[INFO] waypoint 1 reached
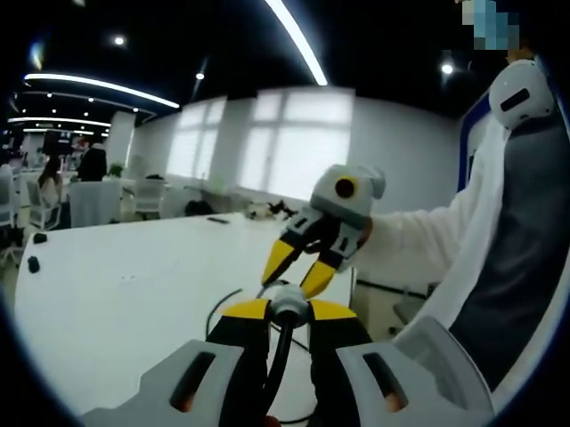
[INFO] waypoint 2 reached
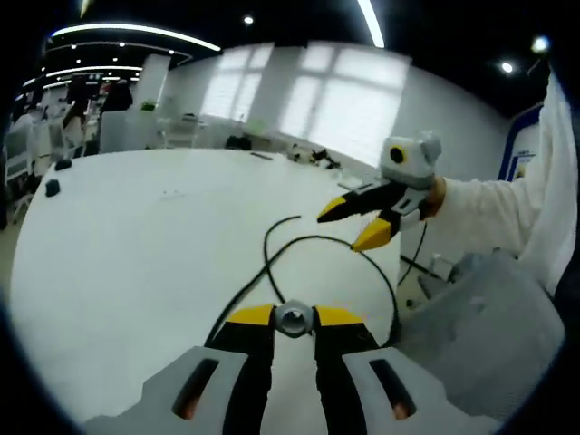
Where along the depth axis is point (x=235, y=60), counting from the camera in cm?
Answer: 273 cm
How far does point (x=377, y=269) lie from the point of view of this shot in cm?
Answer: 44 cm
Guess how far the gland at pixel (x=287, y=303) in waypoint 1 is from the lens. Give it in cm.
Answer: 10 cm
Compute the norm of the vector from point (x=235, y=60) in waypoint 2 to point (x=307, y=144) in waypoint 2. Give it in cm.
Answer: 252 cm
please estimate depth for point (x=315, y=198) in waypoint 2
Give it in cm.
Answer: 80 cm
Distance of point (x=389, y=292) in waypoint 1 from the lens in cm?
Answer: 228 cm
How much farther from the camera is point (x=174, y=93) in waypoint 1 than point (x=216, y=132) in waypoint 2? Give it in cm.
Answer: 127 cm
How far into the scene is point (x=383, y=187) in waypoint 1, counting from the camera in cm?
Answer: 22 cm
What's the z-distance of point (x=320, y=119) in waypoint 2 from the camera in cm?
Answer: 240 cm
